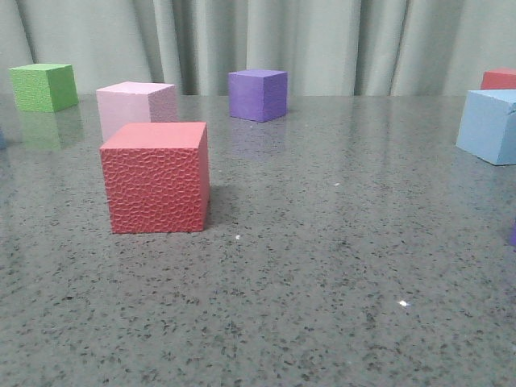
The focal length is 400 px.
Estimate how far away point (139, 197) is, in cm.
25.5
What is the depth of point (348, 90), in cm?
69.4
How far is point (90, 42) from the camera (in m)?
0.667
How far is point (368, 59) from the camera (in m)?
0.700
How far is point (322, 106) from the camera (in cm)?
70.6
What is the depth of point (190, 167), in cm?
25.0
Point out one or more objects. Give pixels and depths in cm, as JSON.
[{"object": "pink foam cube", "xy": [131, 102], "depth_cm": 41.0}, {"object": "red textured foam cube", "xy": [157, 174], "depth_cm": 25.0}, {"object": "green foam cube", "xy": [37, 88], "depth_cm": 56.1}, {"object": "grey curtain backdrop", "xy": [324, 47], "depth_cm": 67.6}, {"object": "red foam cube", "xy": [491, 80], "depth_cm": 54.5}, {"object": "dark purple foam cube", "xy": [260, 96], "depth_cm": 51.8}]
